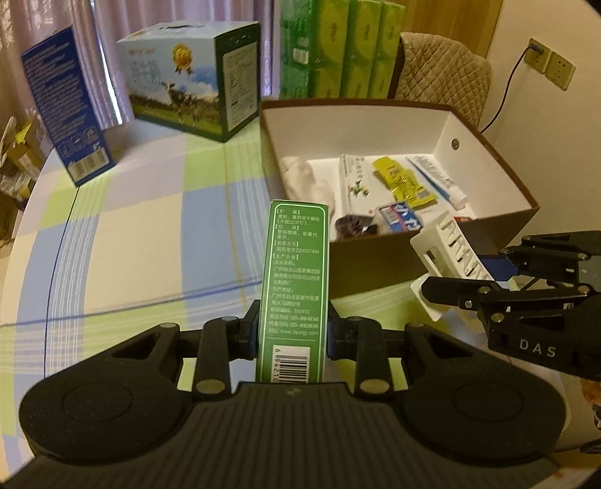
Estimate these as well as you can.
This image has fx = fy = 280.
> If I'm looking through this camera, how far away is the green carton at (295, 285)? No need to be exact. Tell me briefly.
Roughly 121 millimetres.
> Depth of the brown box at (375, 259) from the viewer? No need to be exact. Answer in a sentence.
I'd say 250 millimetres.
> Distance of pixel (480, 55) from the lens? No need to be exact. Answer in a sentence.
The depth is 595 millimetres.
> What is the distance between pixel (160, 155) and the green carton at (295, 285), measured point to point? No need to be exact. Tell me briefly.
Estimated: 436 millimetres.
